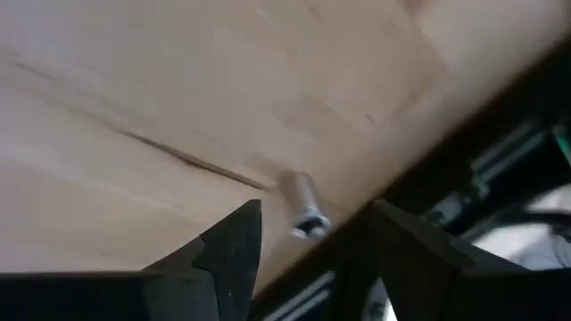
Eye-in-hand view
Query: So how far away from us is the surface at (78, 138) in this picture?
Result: The surface at (78, 138) sits 110 millimeters from the camera.
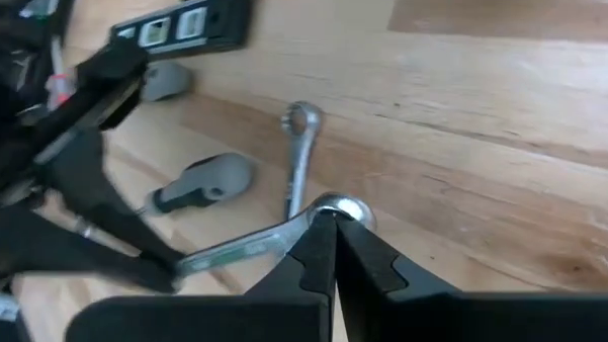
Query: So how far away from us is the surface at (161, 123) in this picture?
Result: The surface at (161, 123) sits 290 millimeters from the camera.
